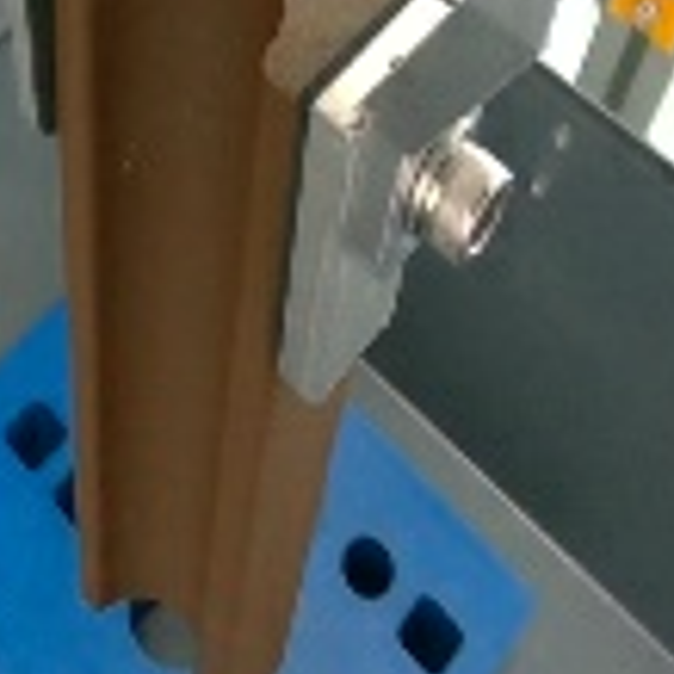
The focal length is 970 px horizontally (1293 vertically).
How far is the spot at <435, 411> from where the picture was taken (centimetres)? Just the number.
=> 51.5
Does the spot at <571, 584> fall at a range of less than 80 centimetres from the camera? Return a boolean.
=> True
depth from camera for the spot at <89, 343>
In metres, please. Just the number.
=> 0.176
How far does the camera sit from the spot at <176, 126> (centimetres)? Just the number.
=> 15.2
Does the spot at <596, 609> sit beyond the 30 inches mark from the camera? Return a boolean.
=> False
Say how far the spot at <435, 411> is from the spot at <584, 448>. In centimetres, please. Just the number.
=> 7.5
